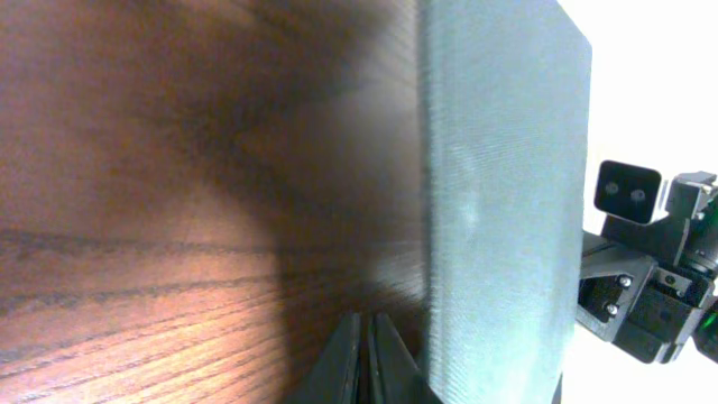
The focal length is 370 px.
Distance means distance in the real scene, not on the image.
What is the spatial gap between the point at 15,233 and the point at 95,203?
17mm

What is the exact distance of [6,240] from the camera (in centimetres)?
8.3

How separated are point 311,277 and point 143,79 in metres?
0.10

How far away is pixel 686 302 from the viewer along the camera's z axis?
23.8 centimetres

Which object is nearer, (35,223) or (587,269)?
(35,223)

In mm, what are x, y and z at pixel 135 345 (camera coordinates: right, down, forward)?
(-66, 41, 105)

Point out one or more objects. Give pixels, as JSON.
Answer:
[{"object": "lid", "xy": [505, 191]}]

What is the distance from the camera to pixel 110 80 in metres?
0.10

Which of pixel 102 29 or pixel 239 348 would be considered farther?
pixel 239 348

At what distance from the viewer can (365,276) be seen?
193 millimetres

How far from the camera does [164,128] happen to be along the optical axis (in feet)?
0.36

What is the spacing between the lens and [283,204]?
0.15 metres

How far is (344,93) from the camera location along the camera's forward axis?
17.4 centimetres

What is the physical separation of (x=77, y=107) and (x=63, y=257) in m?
0.04

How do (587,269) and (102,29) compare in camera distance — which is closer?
(102,29)

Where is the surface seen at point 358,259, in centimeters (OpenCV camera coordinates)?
(-0.2, 2.9, 18.8)

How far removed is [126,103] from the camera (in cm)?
10.1

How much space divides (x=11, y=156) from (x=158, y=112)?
0.04 metres
